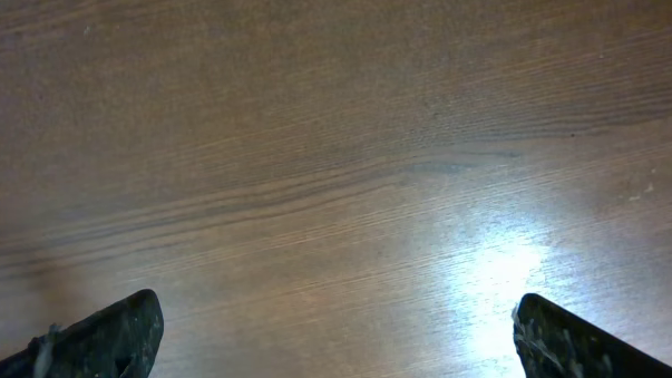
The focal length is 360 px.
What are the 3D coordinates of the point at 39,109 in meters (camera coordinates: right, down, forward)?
(-0.224, -0.060, 0.272)

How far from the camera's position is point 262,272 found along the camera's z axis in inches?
12.26

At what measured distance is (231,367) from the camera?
0.34 m

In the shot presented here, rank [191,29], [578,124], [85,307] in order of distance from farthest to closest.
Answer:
[85,307] > [578,124] > [191,29]

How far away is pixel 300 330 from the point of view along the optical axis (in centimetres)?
32.7

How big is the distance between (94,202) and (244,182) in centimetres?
12.3

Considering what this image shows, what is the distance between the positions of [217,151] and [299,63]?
93 millimetres

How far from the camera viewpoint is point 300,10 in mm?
260

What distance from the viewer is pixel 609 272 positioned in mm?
321

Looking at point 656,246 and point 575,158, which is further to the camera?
point 656,246

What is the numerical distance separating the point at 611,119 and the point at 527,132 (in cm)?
6.9

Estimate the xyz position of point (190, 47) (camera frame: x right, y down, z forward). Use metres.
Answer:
(-0.107, -0.104, 0.264)

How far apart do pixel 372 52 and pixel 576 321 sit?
0.768 ft

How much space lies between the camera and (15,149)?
0.918ft

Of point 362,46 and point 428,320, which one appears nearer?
point 362,46

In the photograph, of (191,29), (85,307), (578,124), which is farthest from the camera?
(85,307)

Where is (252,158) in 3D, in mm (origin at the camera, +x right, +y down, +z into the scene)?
(-66, -24, 286)

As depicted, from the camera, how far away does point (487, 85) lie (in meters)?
0.28

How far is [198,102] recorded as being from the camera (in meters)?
0.27

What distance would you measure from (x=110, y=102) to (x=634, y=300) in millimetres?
480

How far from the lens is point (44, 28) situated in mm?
258

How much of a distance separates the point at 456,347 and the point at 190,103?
31.5 centimetres

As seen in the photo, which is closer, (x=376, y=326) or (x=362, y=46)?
(x=362, y=46)
